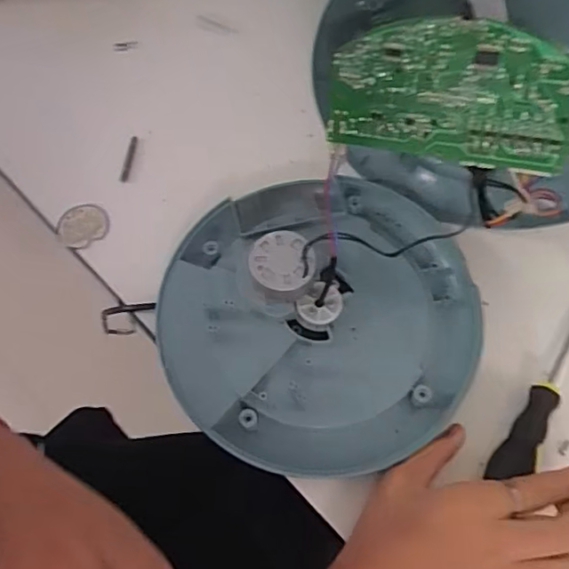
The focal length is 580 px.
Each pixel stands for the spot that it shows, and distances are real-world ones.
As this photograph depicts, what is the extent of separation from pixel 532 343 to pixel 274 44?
375 millimetres

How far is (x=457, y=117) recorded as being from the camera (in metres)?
0.353

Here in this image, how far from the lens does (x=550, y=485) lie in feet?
1.174

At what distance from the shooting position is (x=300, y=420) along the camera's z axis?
409 millimetres

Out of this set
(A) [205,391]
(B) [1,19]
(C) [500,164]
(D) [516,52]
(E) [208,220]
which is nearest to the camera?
(D) [516,52]

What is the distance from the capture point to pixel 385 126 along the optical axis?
0.367 meters

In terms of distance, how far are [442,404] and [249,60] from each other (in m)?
0.383

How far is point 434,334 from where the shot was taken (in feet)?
1.461

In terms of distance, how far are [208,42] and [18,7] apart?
20.7cm

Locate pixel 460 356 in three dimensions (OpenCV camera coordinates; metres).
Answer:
(0.133, 0.054, 0.439)

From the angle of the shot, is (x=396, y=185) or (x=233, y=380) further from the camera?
(x=396, y=185)

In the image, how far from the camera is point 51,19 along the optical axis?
1.997ft

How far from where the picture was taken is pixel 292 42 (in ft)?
1.896

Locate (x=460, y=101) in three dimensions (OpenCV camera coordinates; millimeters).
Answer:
(105, -109, 348)

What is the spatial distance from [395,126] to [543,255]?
199mm

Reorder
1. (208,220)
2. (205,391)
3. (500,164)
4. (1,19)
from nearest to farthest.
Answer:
(500,164)
(205,391)
(208,220)
(1,19)

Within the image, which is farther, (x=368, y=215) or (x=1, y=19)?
(x=1, y=19)

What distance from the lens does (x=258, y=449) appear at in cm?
40.2

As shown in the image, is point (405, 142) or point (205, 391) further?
point (205, 391)

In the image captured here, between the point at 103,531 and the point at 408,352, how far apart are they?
242mm

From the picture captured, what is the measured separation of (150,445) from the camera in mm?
638

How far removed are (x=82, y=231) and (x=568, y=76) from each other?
38.1 centimetres

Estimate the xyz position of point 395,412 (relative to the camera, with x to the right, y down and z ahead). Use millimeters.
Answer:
(79, 91, 414)
